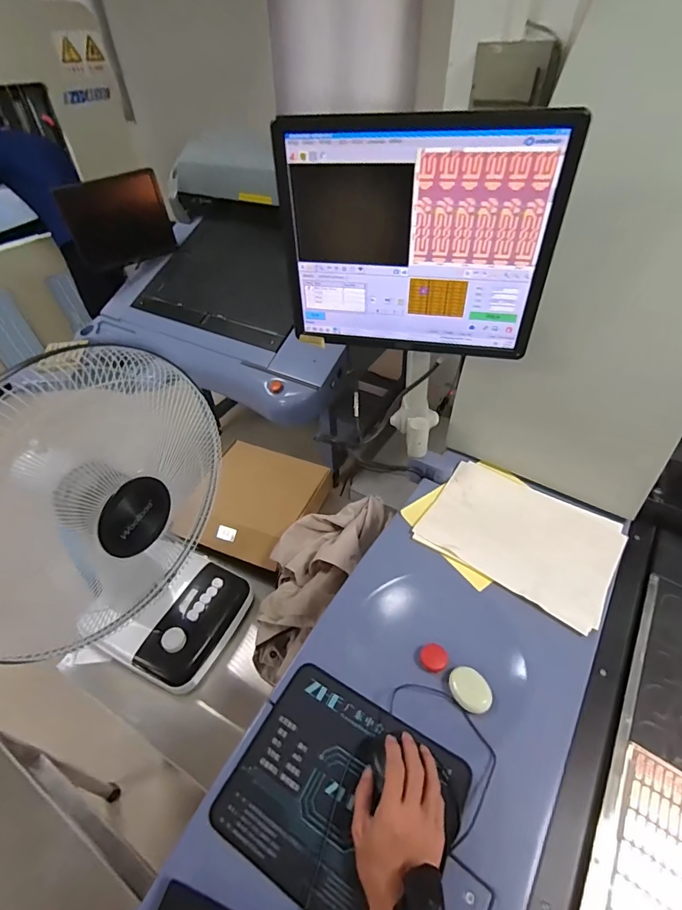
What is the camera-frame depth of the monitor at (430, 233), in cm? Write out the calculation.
Edge pixels: (270, 136), (587, 136)
Actual size across the view ~ 45.6 cm
Size in pixels = 587 - 270 = 317 px
Focal length ~ 420 px
Depth = focal length * actual size / size in pixels = 420 * 45.6 / 317 = 60.4 cm
